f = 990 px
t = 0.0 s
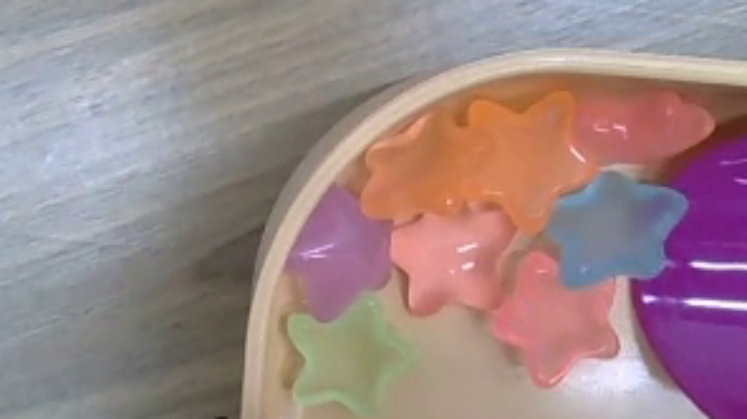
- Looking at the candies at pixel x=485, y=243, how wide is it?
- 1.8 cm
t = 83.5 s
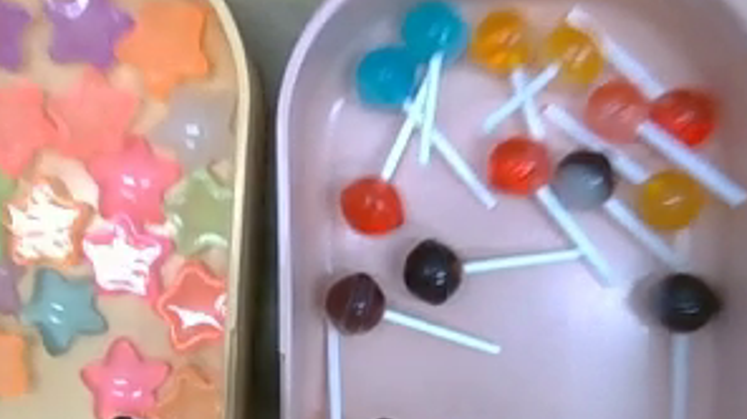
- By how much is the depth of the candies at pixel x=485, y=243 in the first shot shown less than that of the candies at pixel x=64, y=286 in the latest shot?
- 7.9 cm
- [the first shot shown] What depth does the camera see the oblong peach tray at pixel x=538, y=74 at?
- 15.1 cm
